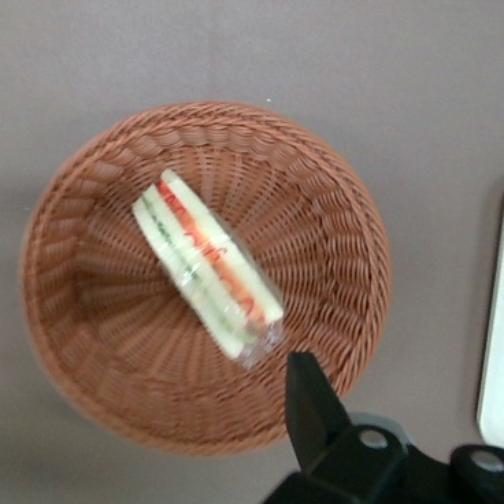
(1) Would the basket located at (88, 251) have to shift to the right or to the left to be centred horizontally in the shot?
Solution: Right.
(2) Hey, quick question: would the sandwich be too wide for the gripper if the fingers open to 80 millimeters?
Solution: No.
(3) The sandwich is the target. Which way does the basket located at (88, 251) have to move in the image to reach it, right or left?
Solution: Right.
